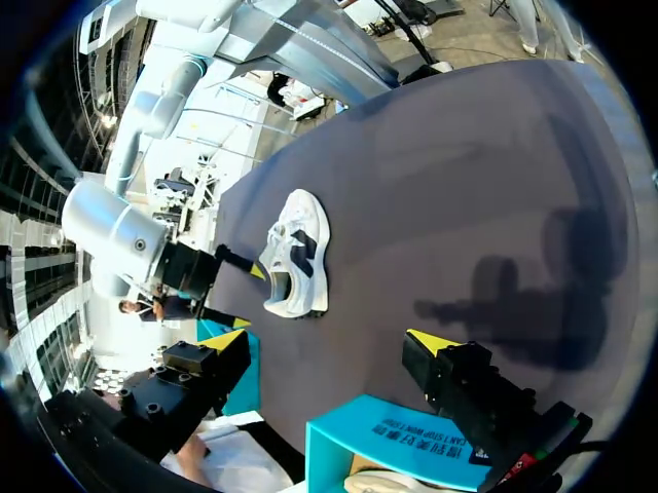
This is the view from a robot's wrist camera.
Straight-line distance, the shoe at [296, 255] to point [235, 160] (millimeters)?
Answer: Close to 3334 mm.
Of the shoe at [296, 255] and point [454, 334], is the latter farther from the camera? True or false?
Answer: false
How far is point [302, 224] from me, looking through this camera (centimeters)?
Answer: The depth is 44.0 cm.
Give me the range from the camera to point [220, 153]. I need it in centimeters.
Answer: Somewhere near 408.7 cm.
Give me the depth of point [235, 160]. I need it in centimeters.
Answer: That's 306.7 cm.
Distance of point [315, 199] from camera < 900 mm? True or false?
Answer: true
